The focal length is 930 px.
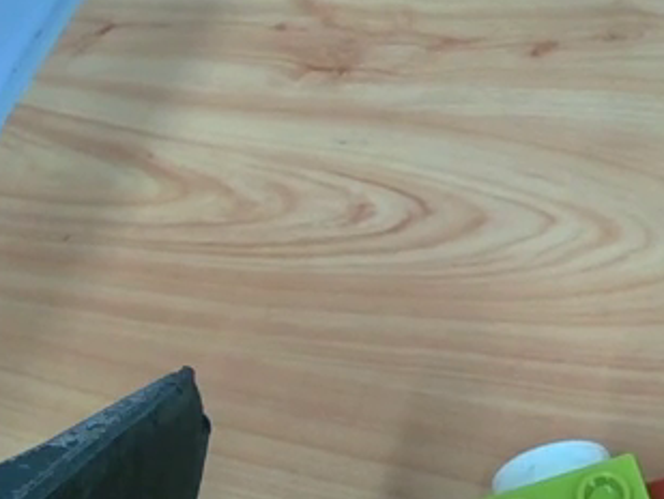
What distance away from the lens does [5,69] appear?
1.318ft

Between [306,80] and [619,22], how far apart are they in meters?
0.101

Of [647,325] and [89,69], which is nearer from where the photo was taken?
[647,325]

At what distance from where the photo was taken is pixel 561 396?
220 millimetres

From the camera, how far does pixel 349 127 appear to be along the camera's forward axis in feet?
0.948

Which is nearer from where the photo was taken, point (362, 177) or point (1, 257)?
point (362, 177)

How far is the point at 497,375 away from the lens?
22.9cm

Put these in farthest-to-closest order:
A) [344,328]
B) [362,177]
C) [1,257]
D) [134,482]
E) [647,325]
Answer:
[1,257] → [362,177] → [344,328] → [647,325] → [134,482]

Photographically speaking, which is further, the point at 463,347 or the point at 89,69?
the point at 89,69

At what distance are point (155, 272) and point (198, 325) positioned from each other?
2.5 cm

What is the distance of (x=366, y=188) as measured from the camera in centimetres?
27.4

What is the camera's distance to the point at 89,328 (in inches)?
10.91

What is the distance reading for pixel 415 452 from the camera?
22.4 centimetres

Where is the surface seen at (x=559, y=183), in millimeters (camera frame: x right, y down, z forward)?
(64, -18, 254)

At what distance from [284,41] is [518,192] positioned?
0.106 meters

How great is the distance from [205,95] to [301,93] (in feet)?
0.111

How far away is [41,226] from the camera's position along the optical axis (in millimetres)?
305

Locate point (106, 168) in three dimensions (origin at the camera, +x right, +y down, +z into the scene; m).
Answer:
(-0.069, -0.025, 0.311)

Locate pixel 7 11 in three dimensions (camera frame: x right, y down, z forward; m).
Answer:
(-0.127, -0.094, 0.400)

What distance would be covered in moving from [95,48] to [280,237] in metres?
0.119

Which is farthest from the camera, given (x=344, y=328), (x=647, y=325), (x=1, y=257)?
(x=1, y=257)

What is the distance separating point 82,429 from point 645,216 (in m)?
0.167

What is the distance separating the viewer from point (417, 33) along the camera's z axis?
0.996 feet
